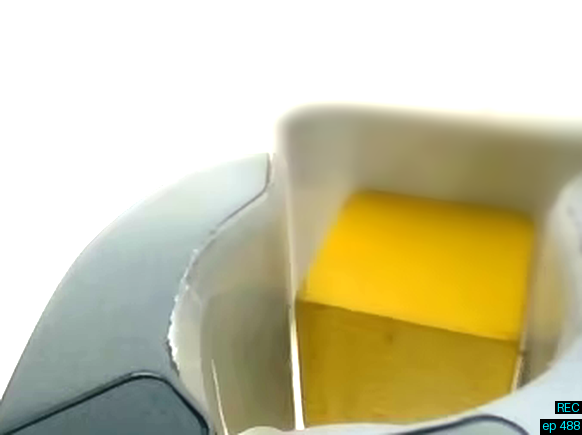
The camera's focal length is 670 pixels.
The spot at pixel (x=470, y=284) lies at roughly one hundred twenty-one millimetres from the camera.
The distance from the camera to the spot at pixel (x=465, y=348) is one hundred twelve millimetres.
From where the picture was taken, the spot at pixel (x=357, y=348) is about one hundred nineteen millimetres away.
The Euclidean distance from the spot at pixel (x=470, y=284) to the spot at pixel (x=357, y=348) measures twenty-three millimetres.
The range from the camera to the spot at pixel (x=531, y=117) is one hundred thirty millimetres.
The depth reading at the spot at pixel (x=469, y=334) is one hundred eleven millimetres.
